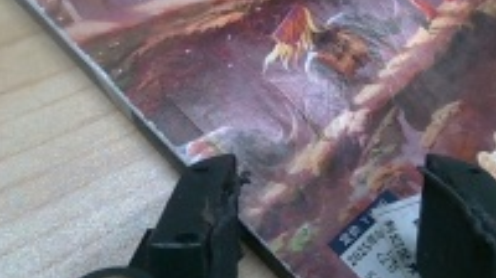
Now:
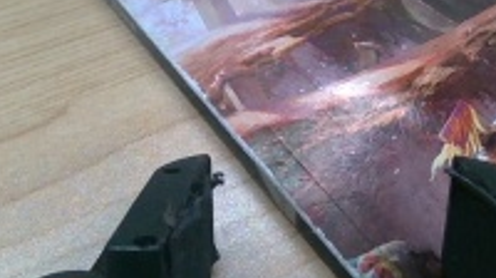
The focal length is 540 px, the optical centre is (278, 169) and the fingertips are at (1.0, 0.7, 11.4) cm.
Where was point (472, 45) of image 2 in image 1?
out of view
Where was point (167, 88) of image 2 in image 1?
[9, 7]
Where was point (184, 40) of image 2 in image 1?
out of view
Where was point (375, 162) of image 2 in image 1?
[209, 60]
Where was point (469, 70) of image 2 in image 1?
out of view
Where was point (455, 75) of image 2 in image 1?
out of view
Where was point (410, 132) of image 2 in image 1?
[244, 34]
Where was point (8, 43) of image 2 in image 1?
out of view
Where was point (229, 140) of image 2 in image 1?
[70, 51]
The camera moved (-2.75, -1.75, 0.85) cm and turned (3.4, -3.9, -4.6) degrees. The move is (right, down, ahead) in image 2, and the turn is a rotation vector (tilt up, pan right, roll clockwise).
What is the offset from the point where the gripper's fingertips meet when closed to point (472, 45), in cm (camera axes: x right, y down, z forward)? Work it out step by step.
Same point in image 1: out of view, so can't triangulate
Depth by eye ≈ 14.4 cm
Right of the camera = (x - centre x) · depth / focal length = (472 - 278) · 14.4 / 540 = 5.2 cm
Down from the camera = (y - centre y) · depth / focal length = (45 - 169) · 14.4 / 540 = -3.3 cm
From the fingertips = (right, down, depth) - fingertips = (5.2, -3.3, 14.4) - (1.0, 0.7, 11.4) = (4.2, -4.0, 3.0) cm
Between the fingers? no
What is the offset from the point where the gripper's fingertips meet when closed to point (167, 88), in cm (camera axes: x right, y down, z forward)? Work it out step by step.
Same point in image 1: (9, 7)
Lens distortion: small
Without the rotation = (9, 7) rotated by (-3.4, 3.9, 4.6) degrees = (69, 27)
Parallax in x = 69 - 167 = -98 px
Pixels from centre = 69 - 278 = -209 px
Depth = (focal length · move right - pixels from centre · move ahead) / parallax = (540 · (-2.75) - (-209) · 0.85) / (-98) = (-1485 - (-177.65)) / (-98) = -1307.35 / (-98) = 13.3 cm
Right of the camera = (x - centre x) · depth / focal length = (167 - 278) · 13.3 / 540 = -2.7 cm
Down from the camera = (y - centre y) · depth / focal length = (88 - 169) · 13.3 / 540 = -2.0 cm
From the fingertips = (right, down, depth) - fingertips = (-2.7, -2.0, 13.3) - (1.0, 0.7, 11.4) = (-3.7, -2.7, 1.9) cm
Between the fingers? no
